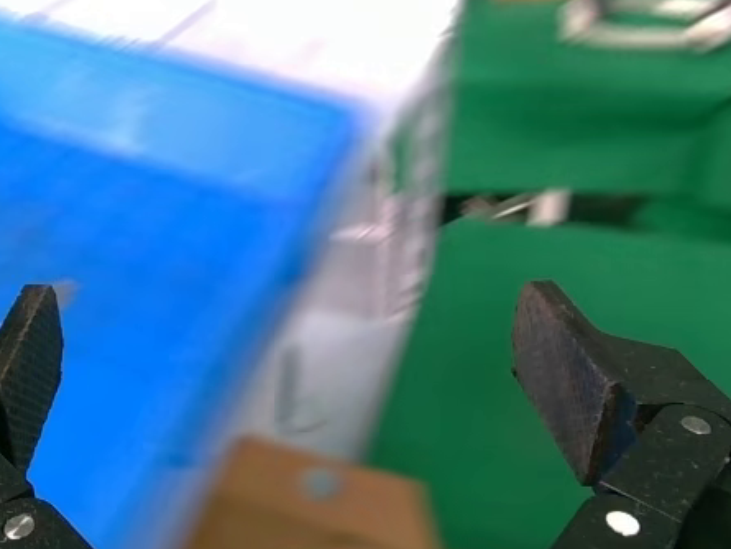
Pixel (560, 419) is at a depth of 15 cm.
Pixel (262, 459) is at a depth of 51 cm.
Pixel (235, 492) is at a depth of 51 cm.
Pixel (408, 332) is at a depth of 73 cm.
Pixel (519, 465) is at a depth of 62 cm.
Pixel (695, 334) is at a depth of 74 cm.
